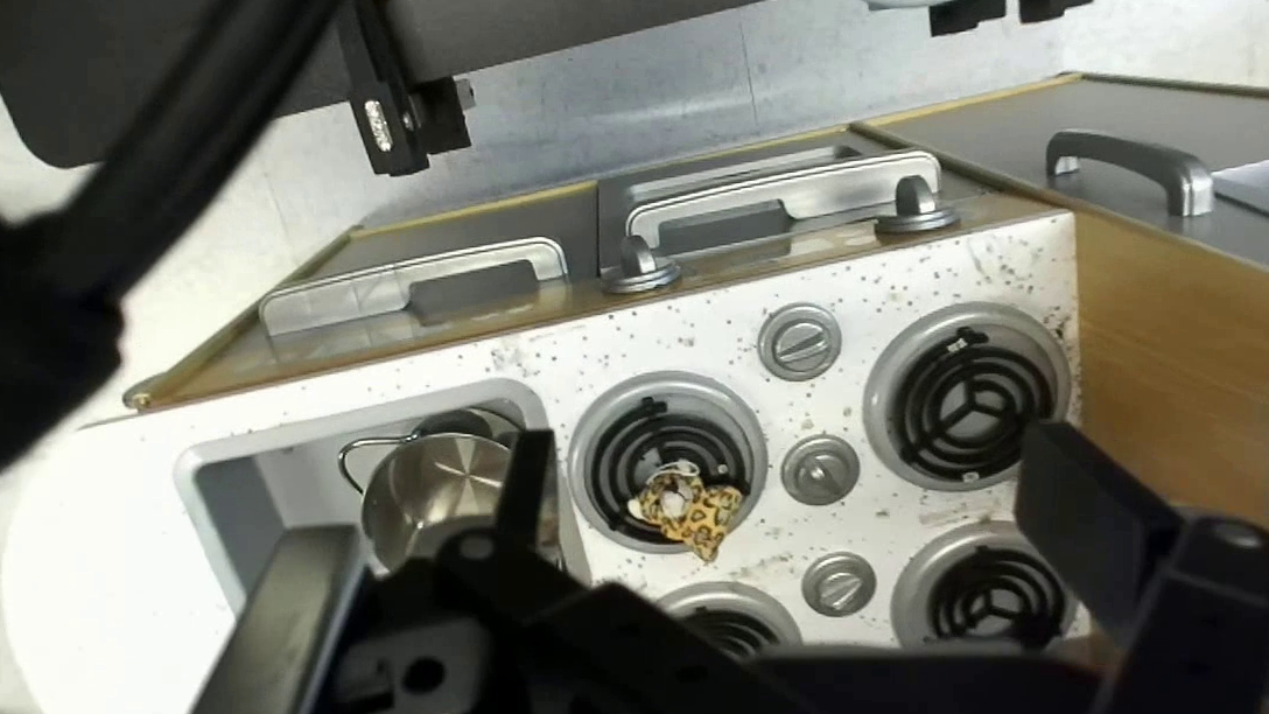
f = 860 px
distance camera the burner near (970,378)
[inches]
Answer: 21.4 inches
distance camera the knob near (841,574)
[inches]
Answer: 23.2 inches
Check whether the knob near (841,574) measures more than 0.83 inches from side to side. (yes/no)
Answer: yes
